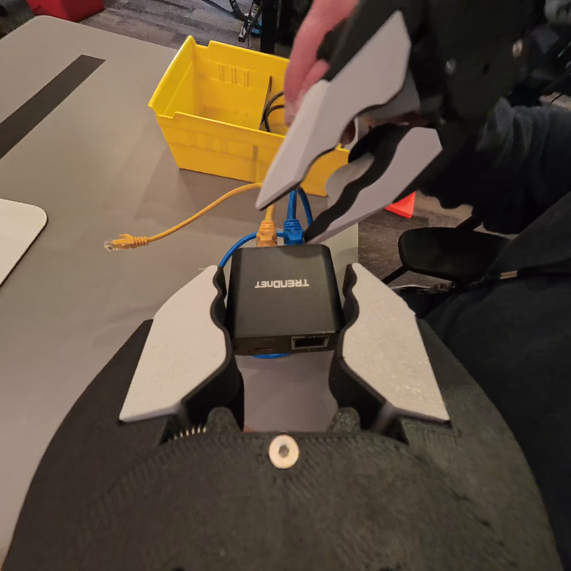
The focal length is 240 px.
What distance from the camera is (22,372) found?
255 mm

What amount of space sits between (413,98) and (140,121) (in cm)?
50.5

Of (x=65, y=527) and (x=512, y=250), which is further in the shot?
(x=512, y=250)

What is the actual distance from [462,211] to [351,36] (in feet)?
6.354

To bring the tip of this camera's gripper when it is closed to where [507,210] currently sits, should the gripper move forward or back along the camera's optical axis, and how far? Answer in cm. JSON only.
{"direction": "forward", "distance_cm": 18.4}

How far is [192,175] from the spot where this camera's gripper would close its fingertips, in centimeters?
36.1

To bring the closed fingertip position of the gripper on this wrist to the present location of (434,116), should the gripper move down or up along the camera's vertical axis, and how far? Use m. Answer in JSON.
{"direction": "up", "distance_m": 0.083}

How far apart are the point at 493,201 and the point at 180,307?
0.410m

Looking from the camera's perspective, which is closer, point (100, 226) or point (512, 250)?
point (512, 250)

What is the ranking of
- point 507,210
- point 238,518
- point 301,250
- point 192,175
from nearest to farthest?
point 238,518, point 301,250, point 507,210, point 192,175

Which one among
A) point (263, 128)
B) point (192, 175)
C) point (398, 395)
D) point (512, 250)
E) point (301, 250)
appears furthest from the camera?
point (263, 128)

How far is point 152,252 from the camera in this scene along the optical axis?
0.339 metres

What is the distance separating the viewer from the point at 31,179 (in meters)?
0.358

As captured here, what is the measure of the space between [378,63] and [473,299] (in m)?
0.287

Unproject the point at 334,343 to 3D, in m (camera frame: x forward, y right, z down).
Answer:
(0.105, 0.021, 0.025)

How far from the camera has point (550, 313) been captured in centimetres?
21.7

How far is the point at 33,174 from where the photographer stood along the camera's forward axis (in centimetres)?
36.1

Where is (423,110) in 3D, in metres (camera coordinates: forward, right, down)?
(0.136, 0.078, -0.099)

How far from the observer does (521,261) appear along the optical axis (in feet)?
0.886

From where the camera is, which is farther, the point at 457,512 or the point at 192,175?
the point at 192,175

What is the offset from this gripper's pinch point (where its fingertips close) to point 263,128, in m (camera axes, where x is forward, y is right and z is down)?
(0.350, -0.045, -0.312)

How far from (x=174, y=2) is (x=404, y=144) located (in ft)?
11.102

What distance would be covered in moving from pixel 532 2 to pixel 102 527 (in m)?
0.240

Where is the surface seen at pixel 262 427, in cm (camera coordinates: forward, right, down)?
(26.9, -2.6, 16.0)

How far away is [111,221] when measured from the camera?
0.350 meters

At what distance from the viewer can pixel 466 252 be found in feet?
1.115

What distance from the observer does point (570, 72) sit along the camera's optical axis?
4.467ft
